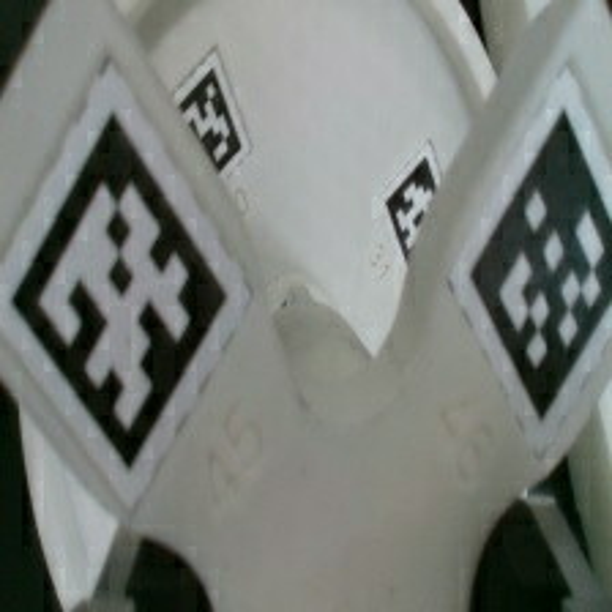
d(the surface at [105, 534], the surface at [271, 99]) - 12.1 centimeters.
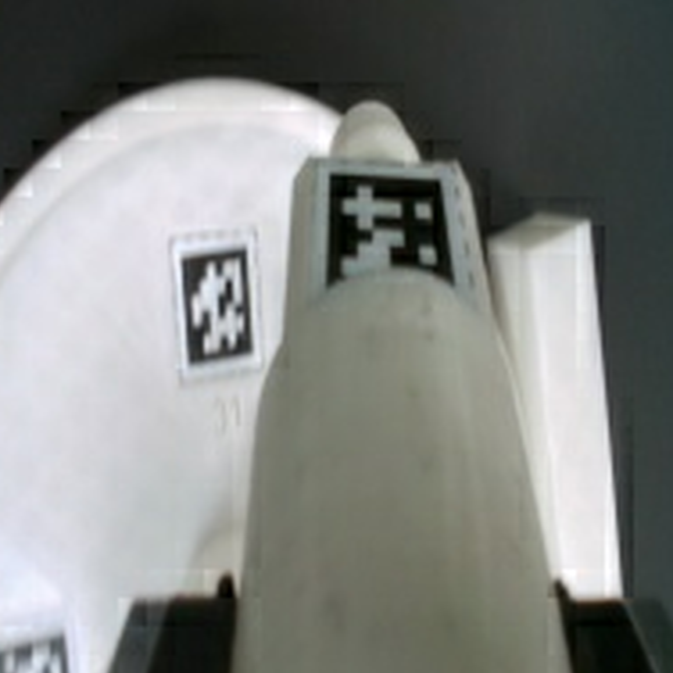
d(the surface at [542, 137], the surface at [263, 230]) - 9.8 centimeters.
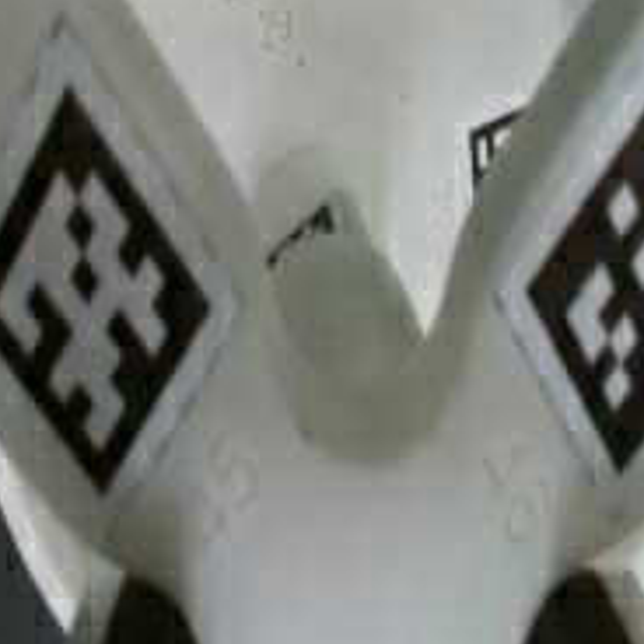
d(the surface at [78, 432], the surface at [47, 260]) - 1.2 centimeters.
